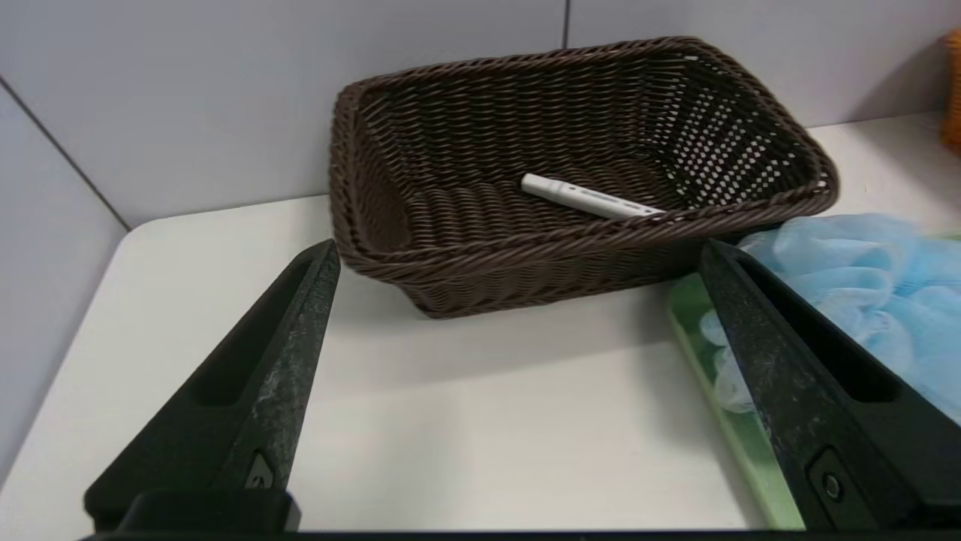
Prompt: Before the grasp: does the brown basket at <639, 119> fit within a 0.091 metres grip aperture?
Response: no

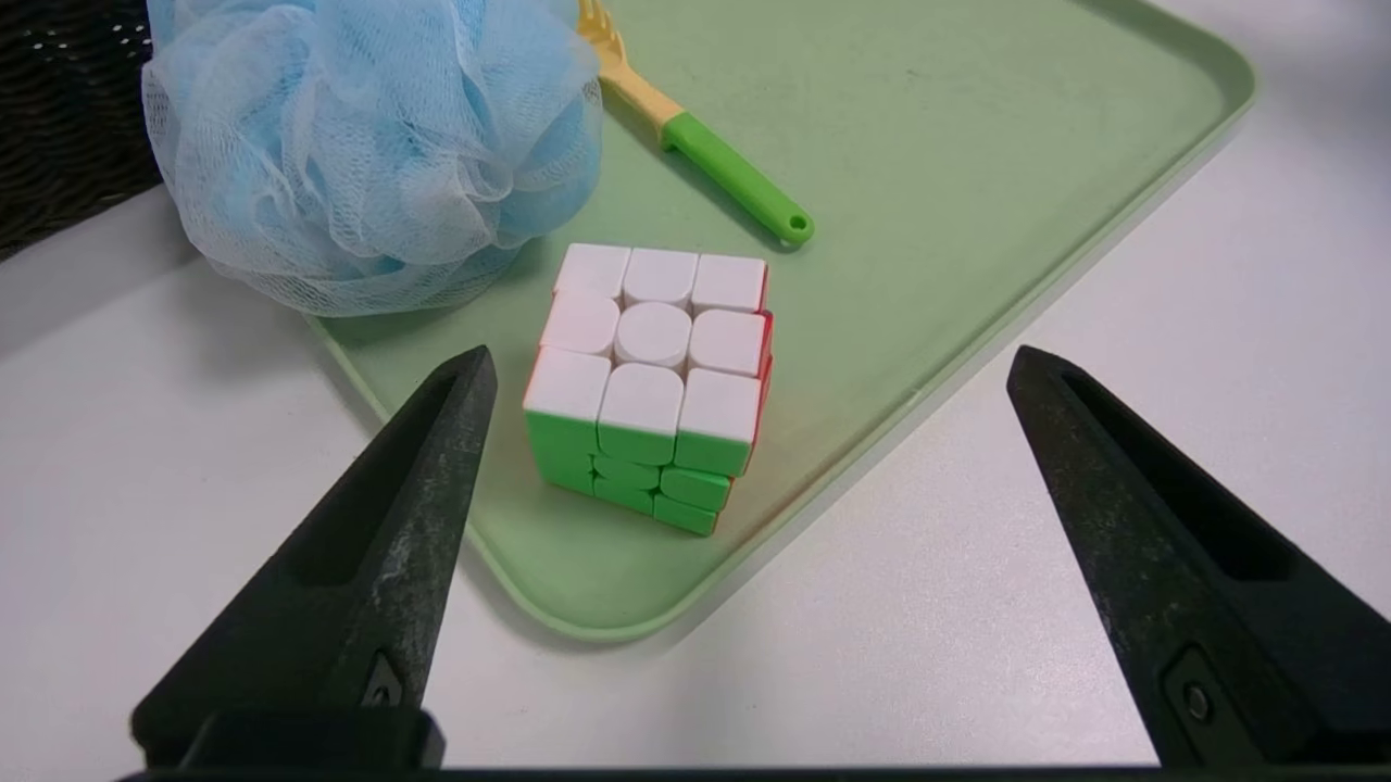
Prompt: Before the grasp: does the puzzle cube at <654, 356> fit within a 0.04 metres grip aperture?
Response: no

